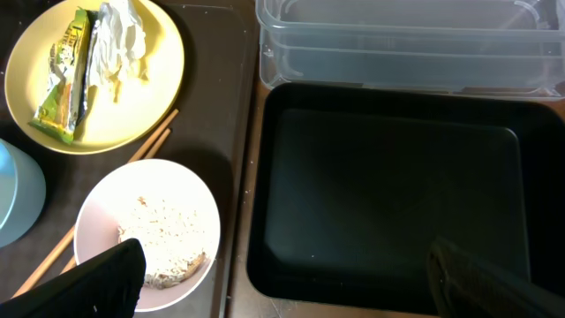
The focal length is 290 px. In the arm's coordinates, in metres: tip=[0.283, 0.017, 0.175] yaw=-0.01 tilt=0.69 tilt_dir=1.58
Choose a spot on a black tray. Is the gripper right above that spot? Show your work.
Black tray: pixel (388, 194)
Going straight down, the gripper lands at: (283, 243)
Offset right in the image ≈ 0.103 m
Offset up in the image ≈ 0.047 m
Image right, in the arm's axes = (cos(yaw), sin(yaw)) = (cos(-0.01), sin(-0.01)) = (1.000, -0.010)
Image up, in the arm's axes = (-sin(yaw), cos(yaw)) = (0.010, 1.000)
Move = offset right × image right + offset up × image up = 0.103 × (1.000, -0.010) + 0.047 × (0.010, 1.000) = (0.103, 0.046) m
Target = tip + move = (0.283, 0.017) + (0.103, 0.046) = (0.386, 0.063) m
Length of the move = √(0.103² + 0.046²) = 0.113 m
Lined up (within 0.02 m)? 0.113 ≥ 0.02, so no
